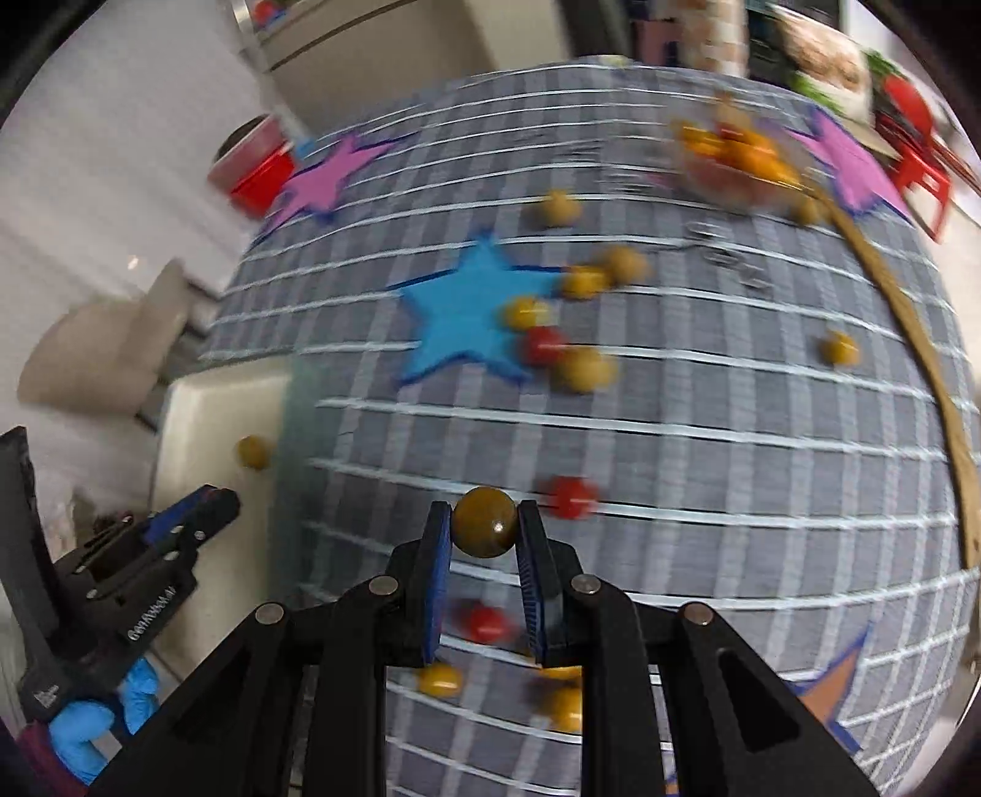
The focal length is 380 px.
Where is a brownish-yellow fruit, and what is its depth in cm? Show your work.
Pixel: (485, 515)
Endpoints: (484, 486), (484, 558)
Size in the image = 558 − 486 = 72 px
Physical size ≈ 2.2 cm
Distance = focal length × physical size / size in the image = 380 × 2.2 / 72 = 11.6 cm
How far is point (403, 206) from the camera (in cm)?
29.9
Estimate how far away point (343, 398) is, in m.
0.251
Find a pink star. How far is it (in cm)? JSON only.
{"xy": [311, 189], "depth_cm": 38.0}
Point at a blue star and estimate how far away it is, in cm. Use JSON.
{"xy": [458, 303], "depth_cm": 24.4}
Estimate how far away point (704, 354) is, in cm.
18.2
